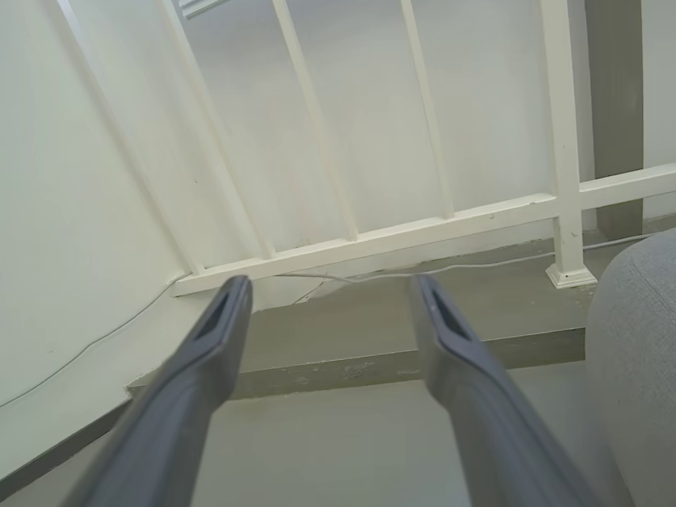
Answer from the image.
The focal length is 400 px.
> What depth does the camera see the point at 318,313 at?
Around 94.9 centimeters.
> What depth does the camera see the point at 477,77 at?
Around 87.3 centimeters.
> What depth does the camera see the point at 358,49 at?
Around 87.2 centimeters.
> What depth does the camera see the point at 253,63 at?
Around 90.7 centimeters.
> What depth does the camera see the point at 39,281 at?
Around 76.2 centimeters.
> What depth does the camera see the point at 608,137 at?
Around 85.6 centimeters.
